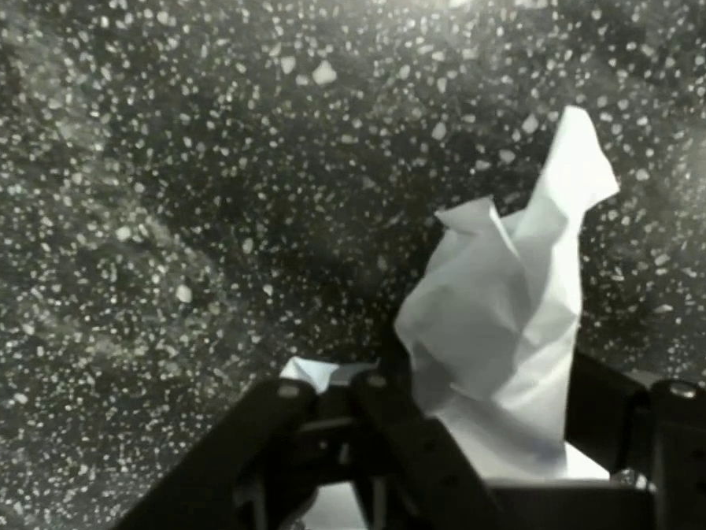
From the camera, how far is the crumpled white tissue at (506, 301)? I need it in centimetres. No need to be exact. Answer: Around 13 centimetres.
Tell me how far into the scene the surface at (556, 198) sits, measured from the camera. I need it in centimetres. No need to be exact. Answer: Estimated at 13 centimetres.
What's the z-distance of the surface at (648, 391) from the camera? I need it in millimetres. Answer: It's roughly 123 millimetres from the lens.
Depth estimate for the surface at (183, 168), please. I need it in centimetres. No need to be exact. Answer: I'd estimate 16 centimetres.
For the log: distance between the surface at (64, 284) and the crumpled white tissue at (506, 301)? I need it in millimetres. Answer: Straight line: 132 millimetres.
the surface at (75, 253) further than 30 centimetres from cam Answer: no
